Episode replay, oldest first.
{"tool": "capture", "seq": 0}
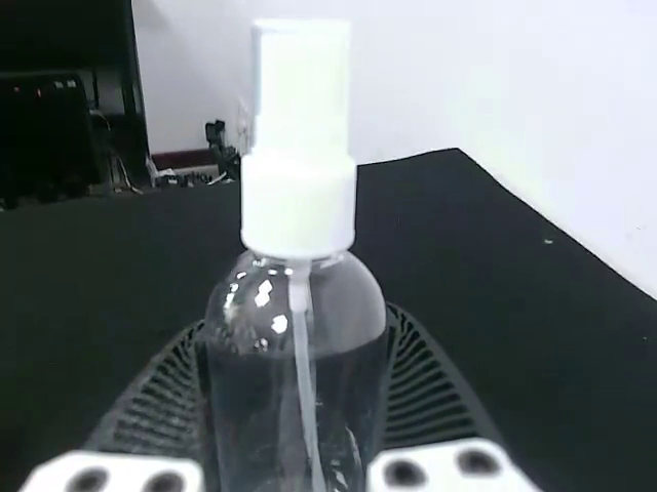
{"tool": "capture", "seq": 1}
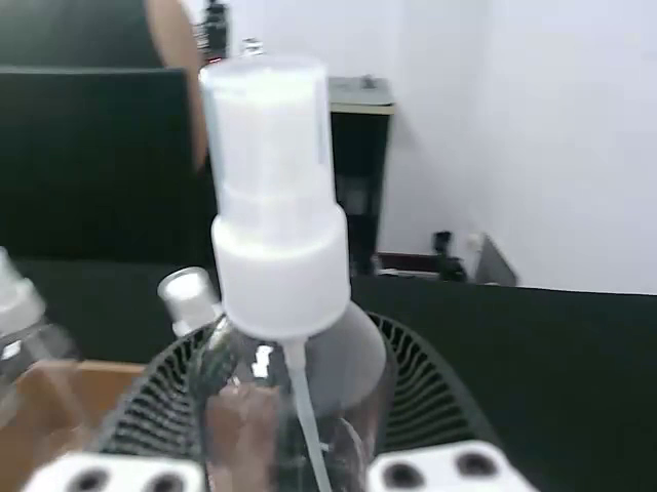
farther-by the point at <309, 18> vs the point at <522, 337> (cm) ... 104
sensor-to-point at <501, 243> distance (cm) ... 112
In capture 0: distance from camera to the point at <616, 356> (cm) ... 32
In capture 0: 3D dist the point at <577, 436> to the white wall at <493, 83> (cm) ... 35
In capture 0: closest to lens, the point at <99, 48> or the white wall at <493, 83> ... white wall at <493, 83>
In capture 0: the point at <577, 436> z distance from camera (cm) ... 28
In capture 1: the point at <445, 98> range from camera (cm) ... 138
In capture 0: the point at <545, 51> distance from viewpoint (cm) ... 42
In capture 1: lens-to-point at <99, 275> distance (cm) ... 45
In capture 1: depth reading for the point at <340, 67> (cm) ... 147
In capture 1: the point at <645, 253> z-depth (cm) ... 64
